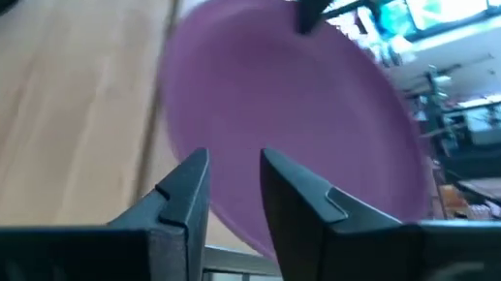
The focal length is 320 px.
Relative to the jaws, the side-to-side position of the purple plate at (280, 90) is 5 centimeters right.
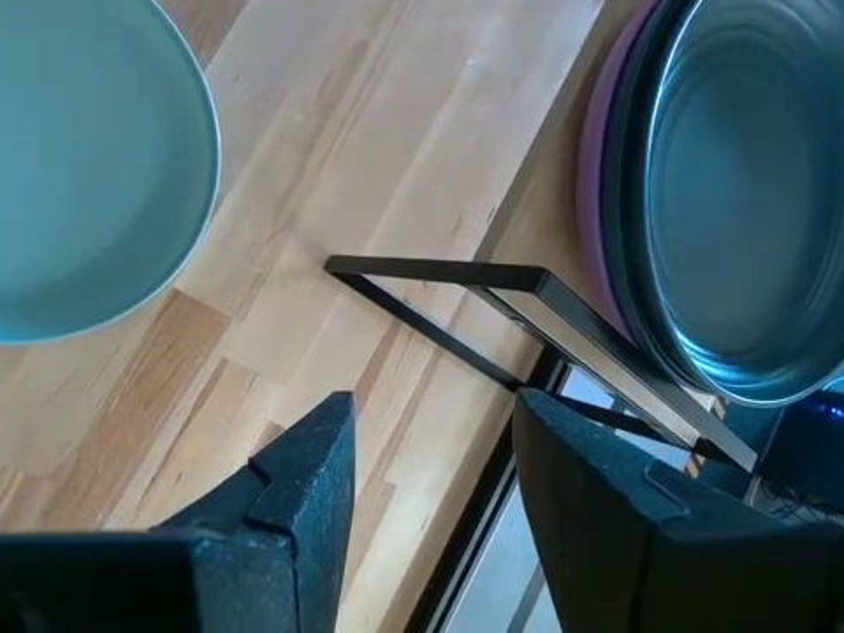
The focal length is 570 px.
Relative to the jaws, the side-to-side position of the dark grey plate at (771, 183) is 18 centimeters right.
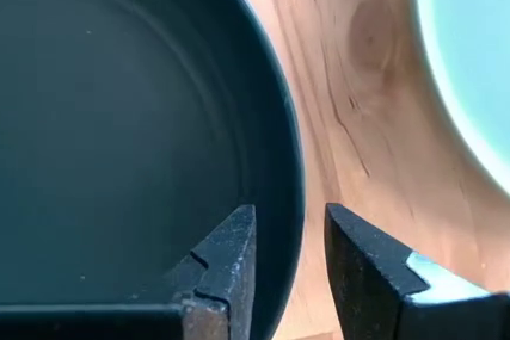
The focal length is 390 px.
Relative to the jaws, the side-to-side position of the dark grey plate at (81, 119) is 7 centimeters left.
